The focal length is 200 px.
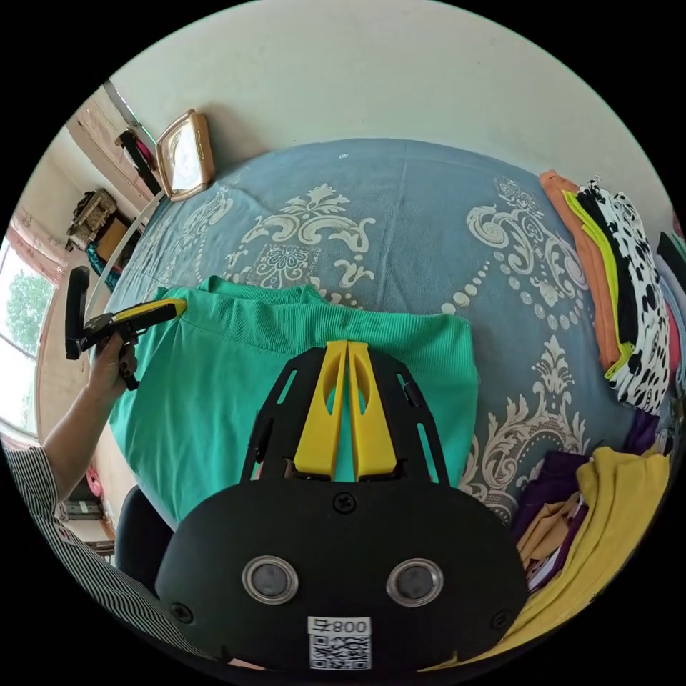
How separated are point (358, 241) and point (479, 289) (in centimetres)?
18.6

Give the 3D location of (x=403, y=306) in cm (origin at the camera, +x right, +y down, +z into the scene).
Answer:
(7.0, -5.2, 23.4)

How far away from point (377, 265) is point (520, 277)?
210mm

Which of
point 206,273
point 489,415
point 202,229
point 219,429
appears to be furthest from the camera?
point 202,229

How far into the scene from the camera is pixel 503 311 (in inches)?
7.96

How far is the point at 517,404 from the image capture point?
16.9 cm

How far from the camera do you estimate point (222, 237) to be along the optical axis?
370mm

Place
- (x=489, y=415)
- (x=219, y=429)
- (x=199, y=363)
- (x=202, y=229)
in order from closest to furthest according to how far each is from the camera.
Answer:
1. (x=489, y=415)
2. (x=219, y=429)
3. (x=199, y=363)
4. (x=202, y=229)

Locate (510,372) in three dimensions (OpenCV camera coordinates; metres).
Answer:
(0.187, 0.026, 0.181)

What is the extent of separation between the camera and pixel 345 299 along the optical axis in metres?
0.253

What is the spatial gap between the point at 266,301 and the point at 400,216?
0.249 m

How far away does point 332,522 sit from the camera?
40 millimetres

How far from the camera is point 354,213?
29.7cm

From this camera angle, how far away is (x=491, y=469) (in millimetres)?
157

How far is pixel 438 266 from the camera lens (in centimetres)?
23.8

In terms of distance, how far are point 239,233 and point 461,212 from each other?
0.434 meters

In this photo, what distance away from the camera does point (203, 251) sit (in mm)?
375

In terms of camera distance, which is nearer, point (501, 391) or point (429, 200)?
point (501, 391)

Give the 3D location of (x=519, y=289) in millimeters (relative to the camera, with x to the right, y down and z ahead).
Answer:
(236, -82, 204)

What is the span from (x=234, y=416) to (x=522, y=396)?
1.135ft

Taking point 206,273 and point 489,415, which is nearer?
point 489,415

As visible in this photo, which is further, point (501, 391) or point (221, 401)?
point (221, 401)

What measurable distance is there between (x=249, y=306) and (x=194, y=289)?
162mm
